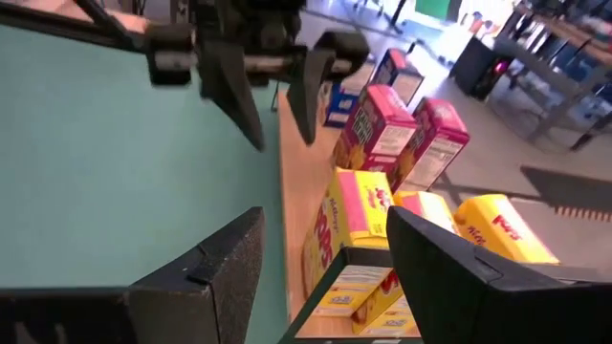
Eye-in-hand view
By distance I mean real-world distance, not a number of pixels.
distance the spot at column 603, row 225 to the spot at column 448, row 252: 115.9 inches
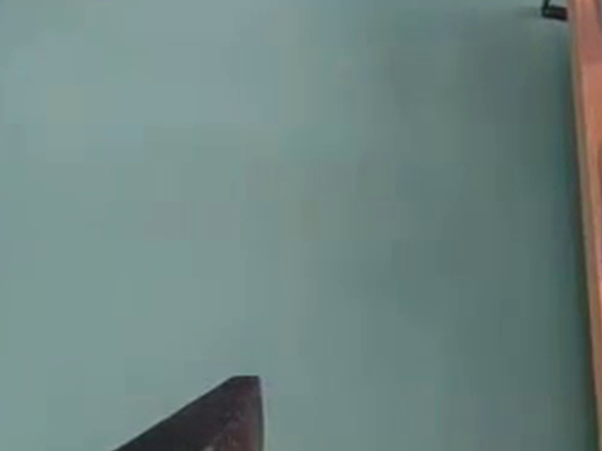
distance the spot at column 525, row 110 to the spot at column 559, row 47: 2.4 inches
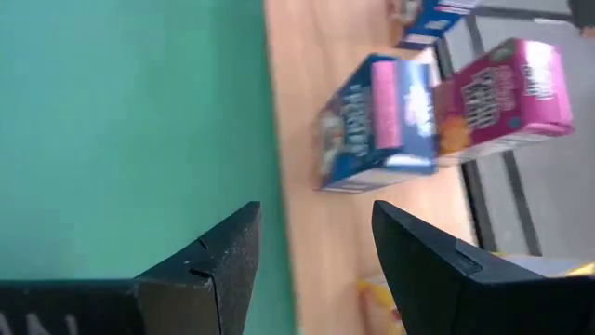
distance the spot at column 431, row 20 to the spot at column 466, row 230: 8.5 inches
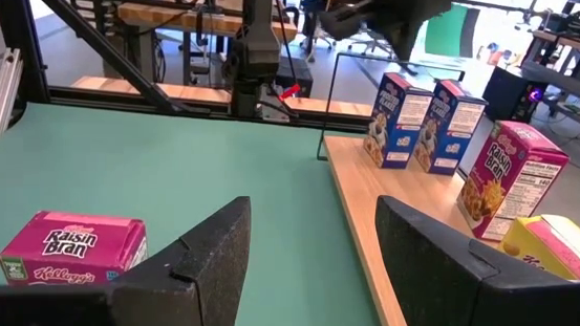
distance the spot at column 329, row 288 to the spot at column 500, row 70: 137.7 inches
